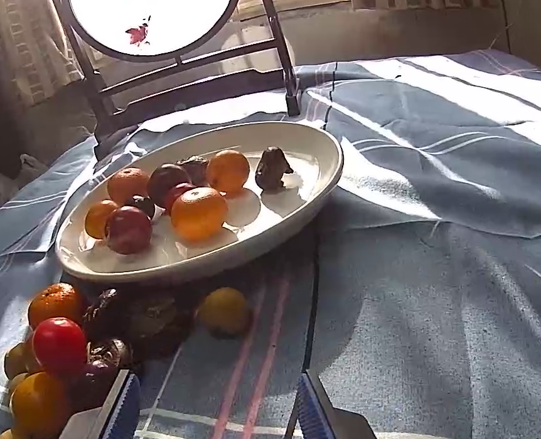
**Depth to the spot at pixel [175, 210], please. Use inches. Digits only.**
11.0

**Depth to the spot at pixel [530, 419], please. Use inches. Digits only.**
4.7

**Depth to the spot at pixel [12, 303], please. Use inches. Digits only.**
11.6

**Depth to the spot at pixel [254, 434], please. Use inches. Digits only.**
5.9

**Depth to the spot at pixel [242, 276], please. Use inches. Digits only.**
9.9

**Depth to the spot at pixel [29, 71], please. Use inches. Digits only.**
44.6

